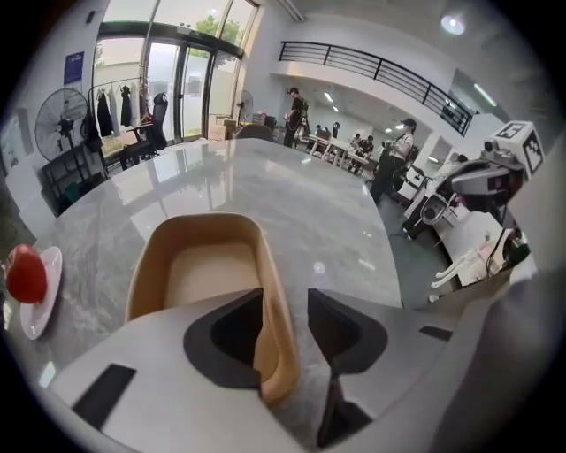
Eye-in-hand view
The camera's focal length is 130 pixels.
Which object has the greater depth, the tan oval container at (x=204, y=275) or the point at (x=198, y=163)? the point at (x=198, y=163)
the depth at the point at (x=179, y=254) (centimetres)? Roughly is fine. 13 centimetres
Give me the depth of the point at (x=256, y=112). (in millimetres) 3653 millimetres
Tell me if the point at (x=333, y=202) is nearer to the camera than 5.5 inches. no
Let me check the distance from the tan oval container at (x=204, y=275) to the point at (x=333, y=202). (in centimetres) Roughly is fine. 32 centimetres
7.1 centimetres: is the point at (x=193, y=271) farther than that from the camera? yes
